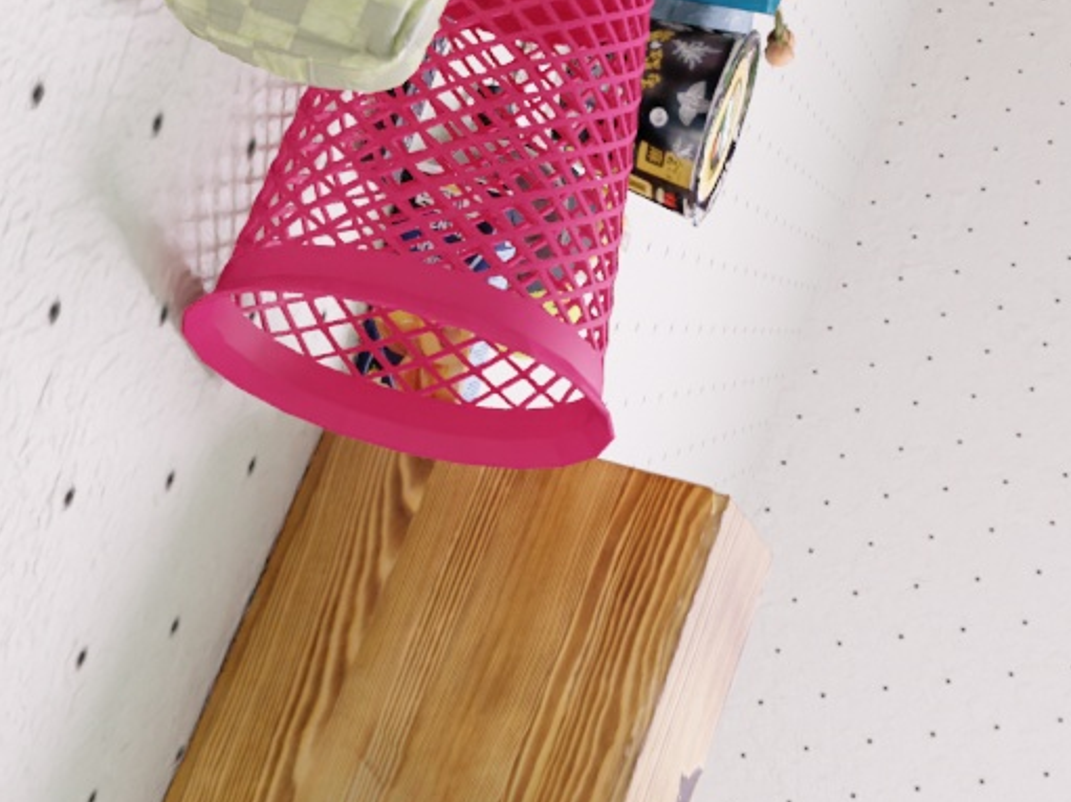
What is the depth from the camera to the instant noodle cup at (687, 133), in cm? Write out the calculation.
Opposite edges: (711, 28), (682, 216)
Actual span across the line of sight ~ 12.7 cm
Apparent span = sqrt((711 - 682)**2 + (216 - 28)**2) = 190 px
Focal length ~ 1920 px
Depth = focal length * actual span / apparent span = 1920 * 12.7 / 190 = 128.3 cm
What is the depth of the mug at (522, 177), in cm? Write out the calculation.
Opposite edges: (565, 65), (565, 319)
Actual span across the line of sight ~ 14.4 cm
Apparent span = 319 - 65 = 254 px
Depth = focal length * actual span / apparent span = 1920 * 14.4 / 254 = 108.9 cm
